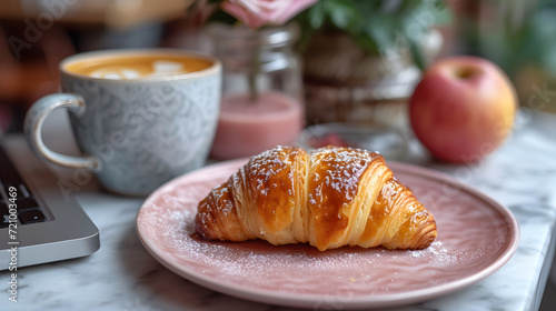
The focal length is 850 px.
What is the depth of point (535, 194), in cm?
57.3
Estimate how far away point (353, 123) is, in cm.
67.1
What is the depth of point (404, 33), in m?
0.637
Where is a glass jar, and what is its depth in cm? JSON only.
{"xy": [257, 90], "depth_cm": 63.4}
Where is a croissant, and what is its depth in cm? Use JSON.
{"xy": [317, 202], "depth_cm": 46.2}
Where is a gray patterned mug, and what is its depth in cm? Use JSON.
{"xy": [133, 116], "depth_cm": 53.4}
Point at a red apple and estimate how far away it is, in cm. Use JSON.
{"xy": [463, 109], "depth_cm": 61.0}
